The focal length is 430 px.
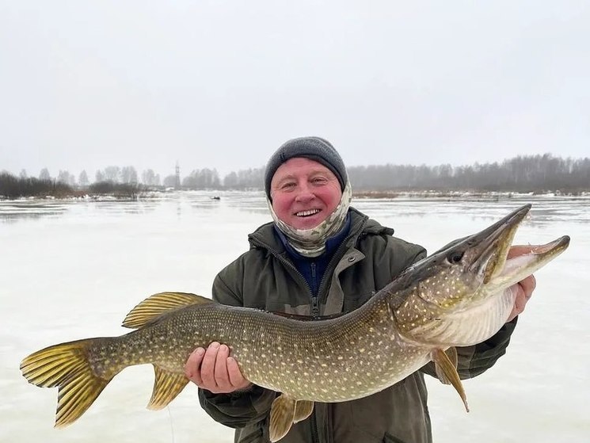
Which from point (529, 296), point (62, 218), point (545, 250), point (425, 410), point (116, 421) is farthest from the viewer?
point (62, 218)

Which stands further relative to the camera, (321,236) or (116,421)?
(116,421)

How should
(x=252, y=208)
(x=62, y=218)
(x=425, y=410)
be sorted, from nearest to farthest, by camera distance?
(x=425, y=410), (x=62, y=218), (x=252, y=208)

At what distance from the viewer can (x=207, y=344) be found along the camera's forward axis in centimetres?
171

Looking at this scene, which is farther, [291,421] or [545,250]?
[291,421]

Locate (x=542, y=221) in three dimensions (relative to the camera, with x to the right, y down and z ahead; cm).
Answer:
(713, 0, 1241)

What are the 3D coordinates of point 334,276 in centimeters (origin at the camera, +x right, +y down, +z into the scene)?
(16, 22, 171)

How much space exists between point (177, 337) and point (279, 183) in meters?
0.82

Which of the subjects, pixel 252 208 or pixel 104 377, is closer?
pixel 104 377

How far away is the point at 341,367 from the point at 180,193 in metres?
62.0

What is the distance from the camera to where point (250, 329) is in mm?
1671

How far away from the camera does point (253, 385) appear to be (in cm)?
179

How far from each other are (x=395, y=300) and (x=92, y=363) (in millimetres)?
1277

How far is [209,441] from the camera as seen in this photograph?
8.76 feet

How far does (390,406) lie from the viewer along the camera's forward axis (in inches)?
64.5

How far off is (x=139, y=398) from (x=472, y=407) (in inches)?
91.9

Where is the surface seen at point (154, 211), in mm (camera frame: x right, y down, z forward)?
(-6989, -512, 21493)

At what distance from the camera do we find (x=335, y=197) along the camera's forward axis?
6.43 feet

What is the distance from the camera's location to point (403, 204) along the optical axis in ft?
84.3

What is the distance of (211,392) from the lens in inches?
68.3

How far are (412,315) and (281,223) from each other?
2.42ft

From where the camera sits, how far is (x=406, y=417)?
1.63m

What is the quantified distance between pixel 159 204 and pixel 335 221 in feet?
90.9
